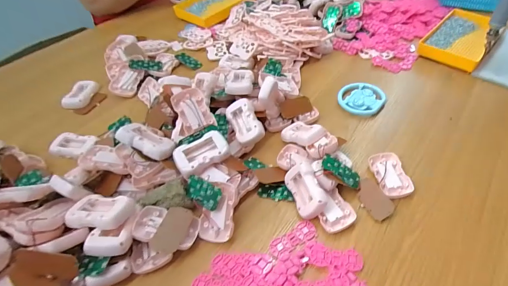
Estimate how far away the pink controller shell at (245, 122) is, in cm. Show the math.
Endpoints: (235, 101), (255, 144)
Real span ≈ 8.9 cm
Span in the image = √((255 - 235)² + (144 - 101)²) = 47 px
Focal length ≈ 290 px
Distance = focal length × real span / span in the image = 290 × 8.9 / 47 = 54.9 cm
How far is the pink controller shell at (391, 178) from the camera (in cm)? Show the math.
Endpoints: (378, 153), (403, 197)
Real span ≈ 8.8 cm
Span in the image = √((403 - 378)² + (197 - 153)²) = 51 px
Distance = focal length × real span / span in the image = 290 × 8.8 / 51 = 50.0 cm
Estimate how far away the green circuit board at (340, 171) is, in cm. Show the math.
Endpoints: (322, 159), (359, 184)
Real span ≈ 7.6 cm
Span in the image = √((359 - 322)² + (184 - 159)²) = 45 px
Distance = focal length × real span / span in the image = 290 × 7.6 / 45 = 49.0 cm
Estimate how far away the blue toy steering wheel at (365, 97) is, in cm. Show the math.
Endpoints: (337, 99), (386, 99)
Real span ≈ 10.9 cm
Span in the image = 386 - 337 = 49 px
Distance = focal length × real span / span in the image = 290 × 10.9 / 49 = 64.5 cm
